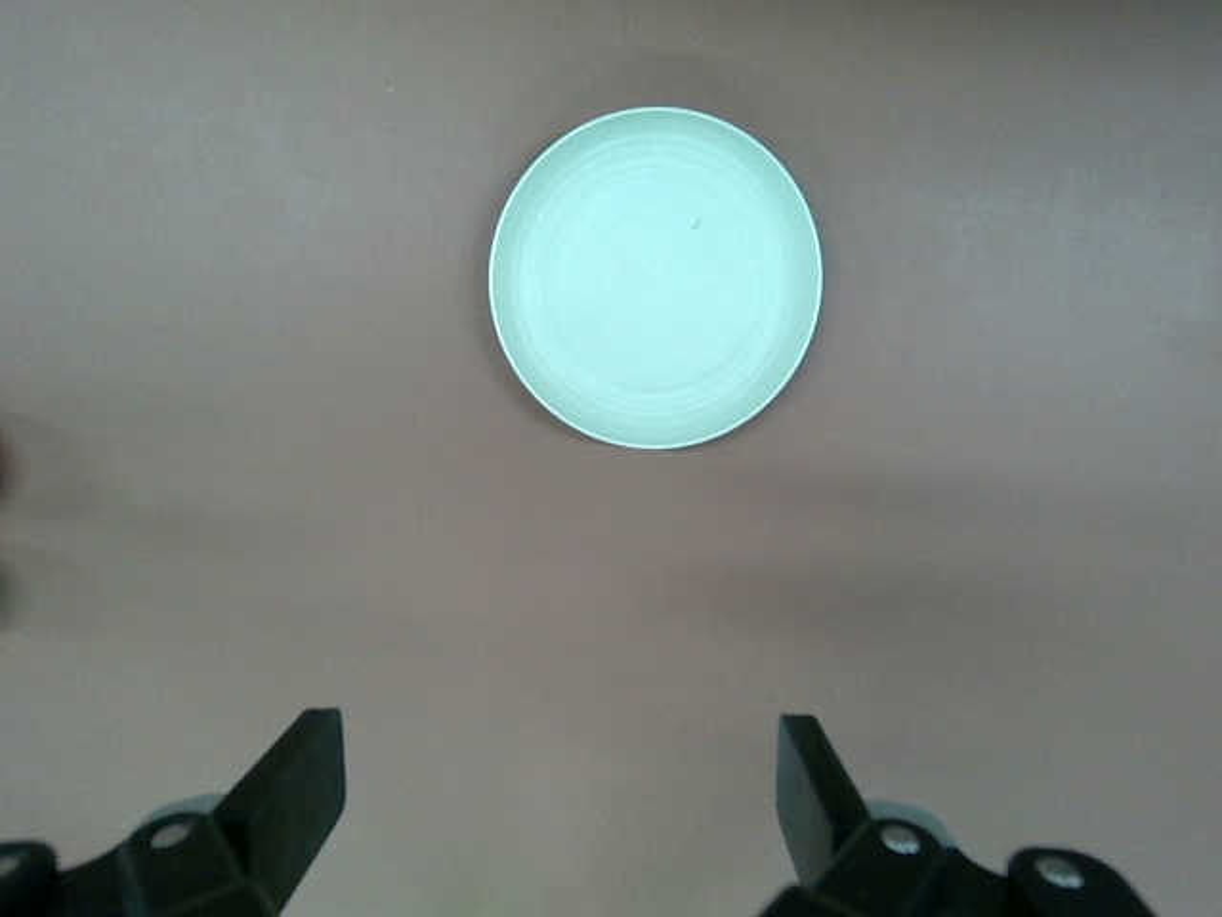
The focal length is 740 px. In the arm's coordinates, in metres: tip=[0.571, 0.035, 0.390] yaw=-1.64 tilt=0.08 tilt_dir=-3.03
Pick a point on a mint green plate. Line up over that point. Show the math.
Mint green plate: at (655, 272)
Spot straight below the gripper: (588, 441)
Error right in the image ≈ 0.048 m
Error up in the image ≈ 0.122 m
Image right, in the arm's axes = (cos(yaw), sin(yaw)) = (cos(-1.64), sin(-1.64)) = (-0.069, -0.998)
Image up, in the arm's axes = (-sin(yaw), cos(yaw)) = (0.998, -0.069)
Move = error right × image right + error up × image up = 0.048 × (-0.069, -0.998) + 0.122 × (0.998, -0.069) = (0.118, -0.056) m
Target = tip + move = (0.571, 0.035) + (0.118, -0.056) = (0.689, -0.021) m
Distance to move = √(0.118² + (-0.056)²) = 0.131 m
Lined up before the move (within 0.02 m)? 0.131 ≥ 0.02, so no
